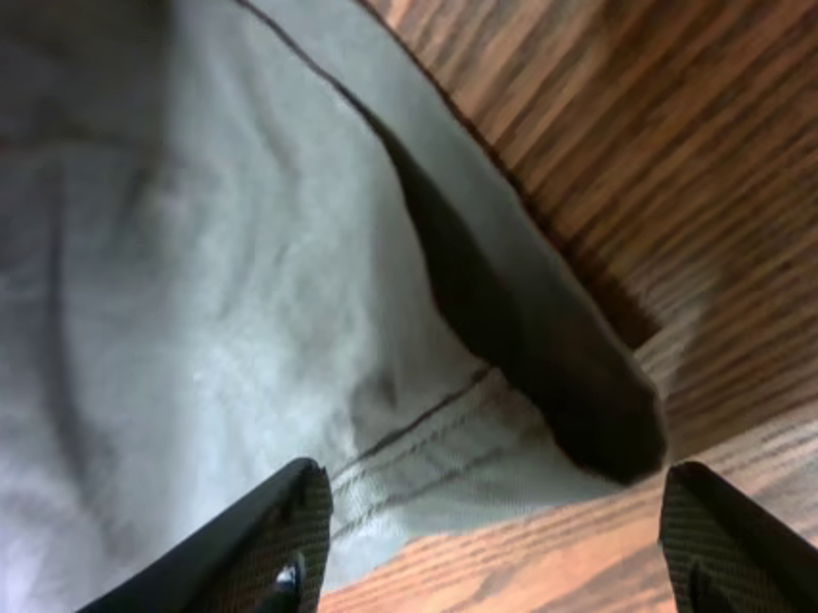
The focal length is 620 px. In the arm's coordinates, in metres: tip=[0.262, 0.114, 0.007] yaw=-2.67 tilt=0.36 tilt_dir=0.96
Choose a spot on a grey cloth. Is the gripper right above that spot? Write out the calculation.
Grey cloth: pixel (228, 278)
Where the gripper would land: (519, 427)
Error right in the picture ≈ -0.055 m
Error up in the picture ≈ 0.018 m
Picture right, in the arm's axes = (cos(yaw), sin(yaw)) = (cos(-2.67), sin(-2.67)) = (-0.891, -0.454)
Picture up, in the arm's axes = (-sin(yaw), cos(yaw)) = (0.454, -0.891)
Move = error right * picture right + error up * picture up = -0.055 * (-0.891, -0.454) + 0.018 * (0.454, -0.891) = (0.057, 0.009) m
New position = tip + move = (0.262, 0.114) + (0.057, 0.009) = (0.319, 0.123) m
Distance to move = sqrt(0.057^2 + 0.009^2) = 0.058 m
Lined up (within 0.02 m)? 0.058 >= 0.02, so no
